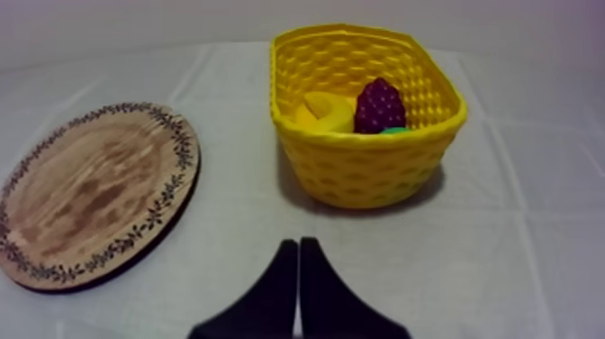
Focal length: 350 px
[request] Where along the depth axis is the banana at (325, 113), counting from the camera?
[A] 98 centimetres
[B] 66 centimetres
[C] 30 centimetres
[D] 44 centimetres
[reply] D
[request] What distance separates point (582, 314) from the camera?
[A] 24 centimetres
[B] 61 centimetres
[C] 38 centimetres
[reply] A
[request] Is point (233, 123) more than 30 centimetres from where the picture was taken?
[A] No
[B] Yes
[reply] B
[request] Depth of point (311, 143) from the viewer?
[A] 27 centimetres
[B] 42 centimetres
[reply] A
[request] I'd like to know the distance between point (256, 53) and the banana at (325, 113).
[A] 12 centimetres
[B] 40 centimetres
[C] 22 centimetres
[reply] C
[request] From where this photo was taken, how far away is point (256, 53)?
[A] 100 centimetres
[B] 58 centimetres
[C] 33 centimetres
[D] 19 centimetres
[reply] B
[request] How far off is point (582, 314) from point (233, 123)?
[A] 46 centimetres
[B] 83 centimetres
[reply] A
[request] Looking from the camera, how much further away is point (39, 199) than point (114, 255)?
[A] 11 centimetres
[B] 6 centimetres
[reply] B
